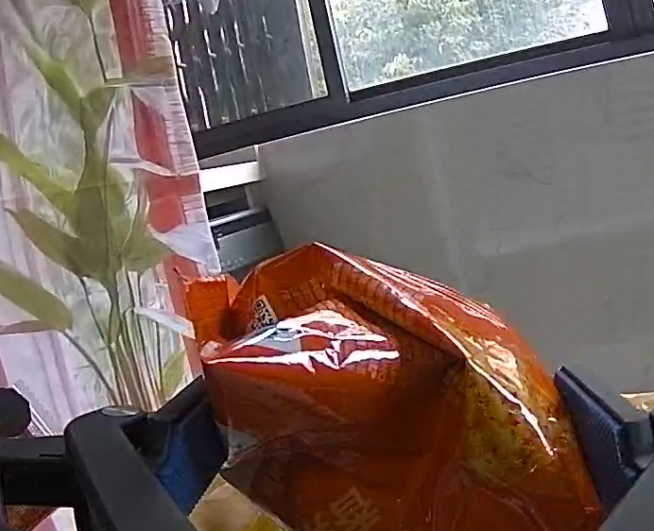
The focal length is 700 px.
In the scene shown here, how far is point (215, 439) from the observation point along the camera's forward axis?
0.118 metres

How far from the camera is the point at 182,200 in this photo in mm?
946

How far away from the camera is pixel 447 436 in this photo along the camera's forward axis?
0.363 ft

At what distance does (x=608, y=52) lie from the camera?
4.676ft

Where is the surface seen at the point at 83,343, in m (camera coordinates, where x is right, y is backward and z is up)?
(-0.280, -0.777, -0.092)

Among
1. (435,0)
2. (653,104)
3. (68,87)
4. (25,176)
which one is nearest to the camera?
(25,176)

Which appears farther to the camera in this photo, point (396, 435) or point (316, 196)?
point (316, 196)

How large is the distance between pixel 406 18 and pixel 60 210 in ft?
3.693

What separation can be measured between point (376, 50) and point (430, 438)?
1.658 meters

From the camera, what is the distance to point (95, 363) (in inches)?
30.94

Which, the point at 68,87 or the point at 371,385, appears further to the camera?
the point at 68,87

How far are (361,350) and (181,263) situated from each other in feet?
2.742

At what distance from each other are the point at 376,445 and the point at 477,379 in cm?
2.0

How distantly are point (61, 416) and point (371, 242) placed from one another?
3.299 ft

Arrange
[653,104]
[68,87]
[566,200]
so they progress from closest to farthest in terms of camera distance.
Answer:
[68,87] → [653,104] → [566,200]

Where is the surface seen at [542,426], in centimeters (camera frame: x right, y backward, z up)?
(3.4, -10.6, -2.6)

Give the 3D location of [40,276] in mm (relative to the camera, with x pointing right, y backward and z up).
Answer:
(-316, -734, -16)

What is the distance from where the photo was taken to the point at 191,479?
0.108 m

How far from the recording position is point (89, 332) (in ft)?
2.571

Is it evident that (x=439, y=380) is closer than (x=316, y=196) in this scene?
Yes

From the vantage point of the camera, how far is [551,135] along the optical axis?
4.653 feet

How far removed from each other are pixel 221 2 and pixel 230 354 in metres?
1.906

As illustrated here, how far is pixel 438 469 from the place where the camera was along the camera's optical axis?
10.9cm
